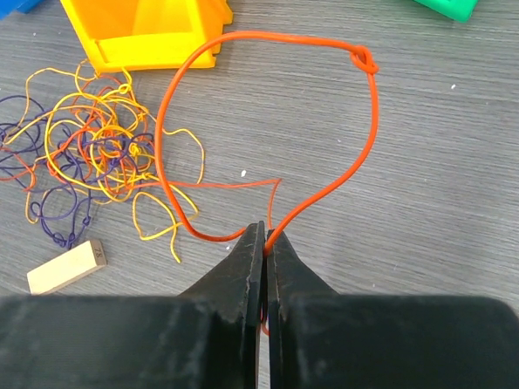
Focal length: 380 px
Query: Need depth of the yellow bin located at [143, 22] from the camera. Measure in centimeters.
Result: 37.1 centimeters
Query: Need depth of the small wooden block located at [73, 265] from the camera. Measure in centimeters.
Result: 33.2 centimeters
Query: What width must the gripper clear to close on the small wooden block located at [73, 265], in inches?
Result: 1.1 inches
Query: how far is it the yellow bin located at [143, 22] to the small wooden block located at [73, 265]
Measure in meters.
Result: 0.242 meters
